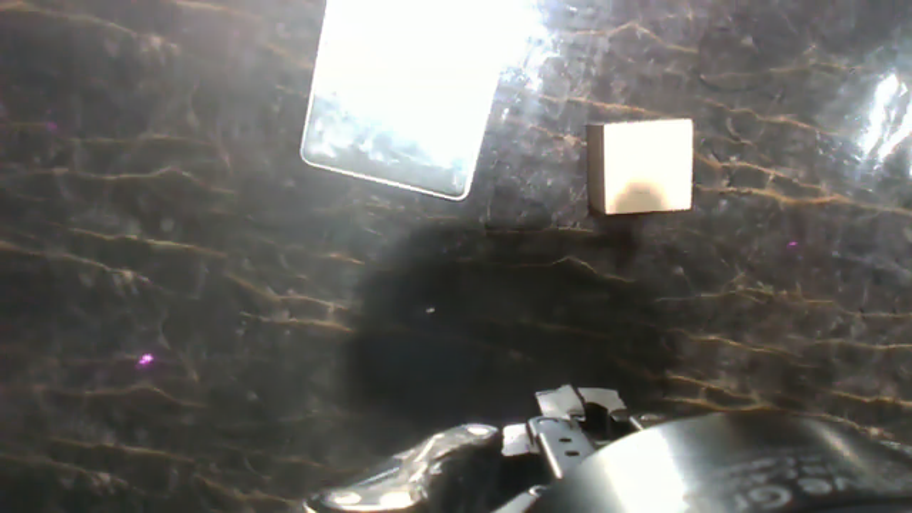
The block @ (639, 167) is at a depth of 36.2cm.
From the image, the width of the block @ (639, 167) is estimated at 6.1cm.
Seen from the camera, the scale @ (406, 93) lies at a depth of 39.3cm.
